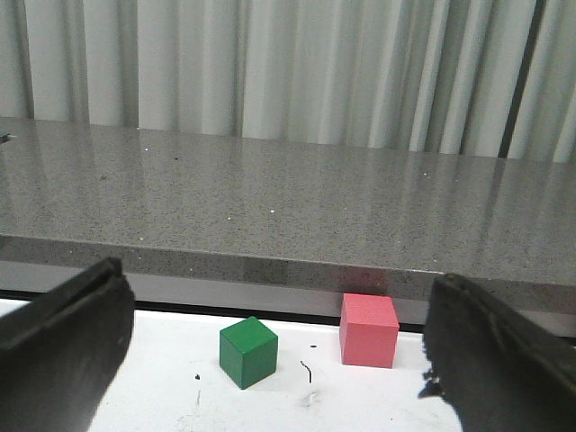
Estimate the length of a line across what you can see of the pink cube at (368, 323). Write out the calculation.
True size ≈ 8.1 cm
Opposite edges: (366, 365), (371, 296)
Size in the image = √((371 − 366)² + (365 − 296)²) = 69 px
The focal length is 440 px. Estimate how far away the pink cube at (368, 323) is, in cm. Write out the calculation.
Depth = focal length × true size ÷ size in the image = 440 × 8.1 ÷ 69 = 51.7 cm
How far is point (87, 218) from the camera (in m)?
0.64
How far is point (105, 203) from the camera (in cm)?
69.5
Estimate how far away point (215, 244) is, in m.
0.59
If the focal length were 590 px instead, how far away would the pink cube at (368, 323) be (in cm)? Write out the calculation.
Depth = focal length × true size ÷ size in the image = 590 × 8.1 ÷ 69 = 69.3 cm
